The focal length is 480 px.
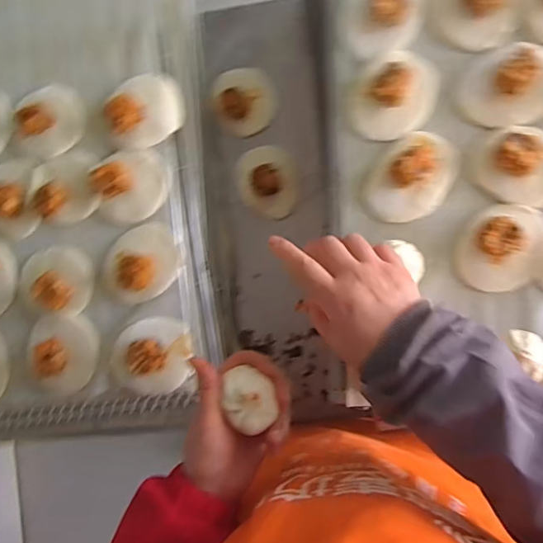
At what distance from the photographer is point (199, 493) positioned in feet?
1.268

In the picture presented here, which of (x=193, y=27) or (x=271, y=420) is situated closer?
(x=271, y=420)

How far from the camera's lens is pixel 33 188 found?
1.962ft

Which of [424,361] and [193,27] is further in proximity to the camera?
[193,27]

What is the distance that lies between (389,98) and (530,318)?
10.93 inches

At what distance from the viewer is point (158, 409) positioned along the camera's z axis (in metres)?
0.593

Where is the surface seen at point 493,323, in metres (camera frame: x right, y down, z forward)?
(0.240, 0.057, 0.515)

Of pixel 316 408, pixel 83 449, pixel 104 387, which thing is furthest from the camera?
pixel 83 449

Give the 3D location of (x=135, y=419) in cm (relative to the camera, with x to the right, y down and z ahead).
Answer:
(-17.3, 18.9, 60.0)

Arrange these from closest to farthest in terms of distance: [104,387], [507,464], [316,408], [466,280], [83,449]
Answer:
[507,464] < [466,280] < [104,387] < [316,408] < [83,449]

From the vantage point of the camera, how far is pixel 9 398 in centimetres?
59.3

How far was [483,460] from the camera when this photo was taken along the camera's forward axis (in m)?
0.316

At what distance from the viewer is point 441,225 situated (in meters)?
0.521

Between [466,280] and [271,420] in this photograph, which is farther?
[466,280]

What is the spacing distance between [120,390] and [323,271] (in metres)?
0.339

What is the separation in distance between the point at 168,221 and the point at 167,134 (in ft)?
0.367

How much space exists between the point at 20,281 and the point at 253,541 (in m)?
0.441

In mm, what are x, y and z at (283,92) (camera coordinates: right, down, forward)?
(17, -261, 706)

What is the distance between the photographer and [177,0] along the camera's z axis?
0.642 metres

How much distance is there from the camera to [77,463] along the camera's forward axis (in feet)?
5.389

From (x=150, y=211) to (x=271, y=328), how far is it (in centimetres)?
24.3

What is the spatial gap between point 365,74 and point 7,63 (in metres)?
0.462

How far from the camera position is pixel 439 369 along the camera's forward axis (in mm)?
326
